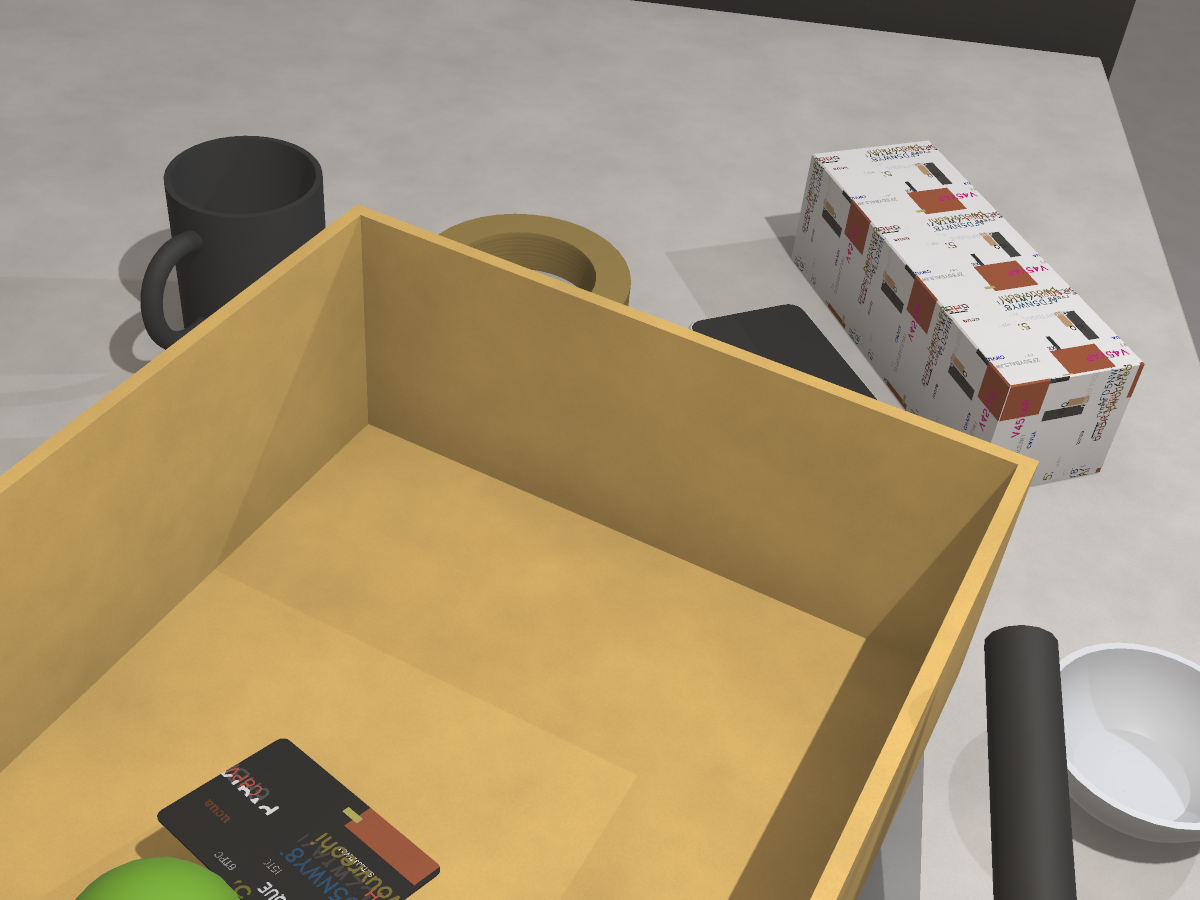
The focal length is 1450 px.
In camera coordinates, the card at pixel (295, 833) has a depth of forty-nine centimetres.
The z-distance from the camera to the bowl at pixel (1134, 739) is fifty-eight centimetres.
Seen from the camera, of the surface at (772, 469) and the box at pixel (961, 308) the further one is the box at pixel (961, 308).
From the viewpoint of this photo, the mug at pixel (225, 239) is sixty-seven centimetres away.
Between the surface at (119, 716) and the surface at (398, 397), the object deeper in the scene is the surface at (398, 397).
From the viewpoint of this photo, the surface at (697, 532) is sixty-three centimetres away.
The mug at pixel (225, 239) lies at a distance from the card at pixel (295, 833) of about thirty centimetres.
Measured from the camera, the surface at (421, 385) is sixty-six centimetres away.
